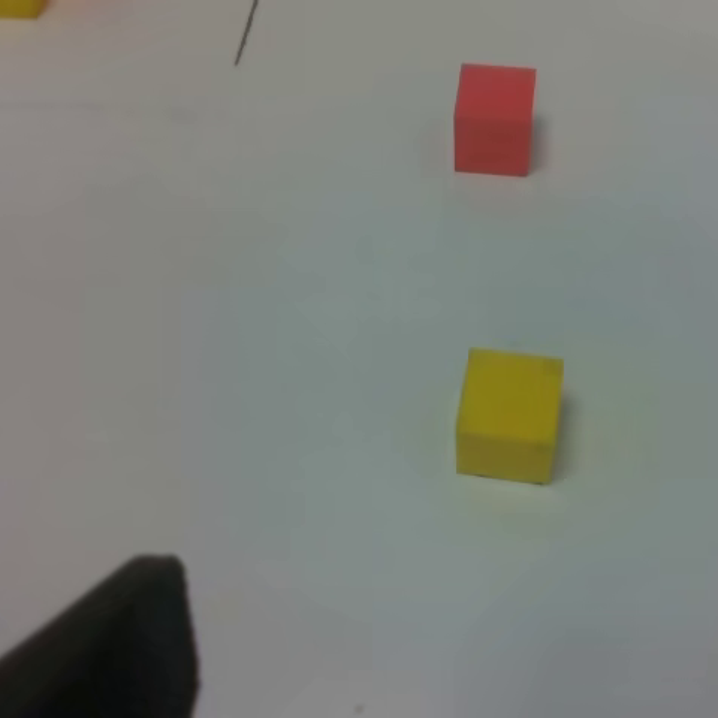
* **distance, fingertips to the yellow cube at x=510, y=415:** 10 inches
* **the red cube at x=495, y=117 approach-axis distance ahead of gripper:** 15 inches
